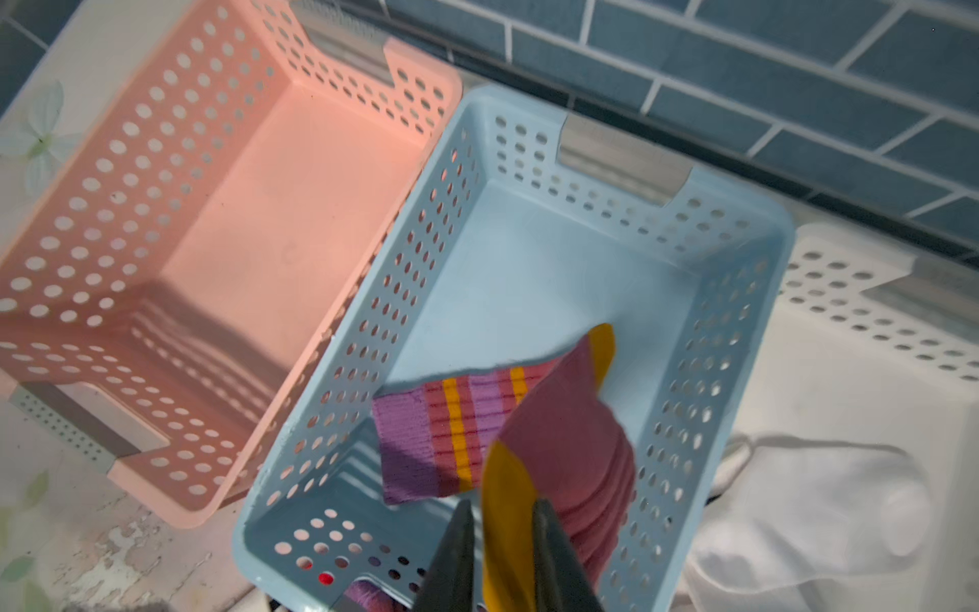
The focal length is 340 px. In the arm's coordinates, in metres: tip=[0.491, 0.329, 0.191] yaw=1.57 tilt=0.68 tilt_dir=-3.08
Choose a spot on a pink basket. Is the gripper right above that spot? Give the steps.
Pink basket: pixel (205, 232)
Going straight down, the gripper lands at: (506, 441)
Offset right in the image ≈ -0.261 m
Offset up in the image ≈ 0.158 m
Image right, in the arm's axes = (cos(yaw), sin(yaw)) = (cos(1.57), sin(1.57)) = (0.001, 1.000)
Image up, in the arm's axes = (-sin(yaw), cos(yaw)) = (-1.000, 0.001)
Move = offset right * image right + offset up * image up = -0.261 * (0.001, 1.000) + 0.158 * (-1.000, 0.001) = (-0.158, -0.261) m
New position = tip + move = (0.491, 0.329) + (-0.158, -0.261) = (0.333, 0.068) m
Distance to move = sqrt((-0.158)^2 + (-0.261)^2) = 0.305 m
Lined up (within 0.02 m)? 0.305 >= 0.02, so no
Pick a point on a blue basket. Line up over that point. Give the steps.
Blue basket: pixel (521, 253)
Going straight down, the gripper lands at: (506, 441)
Offset right in the image ≈ 0.012 m
Offset up in the image ≈ 0.138 m
Image right, in the arm's axes = (cos(yaw), sin(yaw)) = (cos(1.57), sin(1.57)) = (0.001, 1.000)
Image up, in the arm's axes = (-sin(yaw), cos(yaw)) = (-1.000, 0.001)
Move = offset right * image right + offset up * image up = 0.012 * (0.001, 1.000) + 0.138 * (-1.000, 0.001) = (-0.138, 0.012) m
New position = tip + move = (0.491, 0.329) + (-0.138, 0.012) = (0.353, 0.341) m
Distance to move = sqrt((-0.138)^2 + 0.012^2) = 0.139 m
Lined up before moving (within 0.02 m)? 0.139 >= 0.02, so no
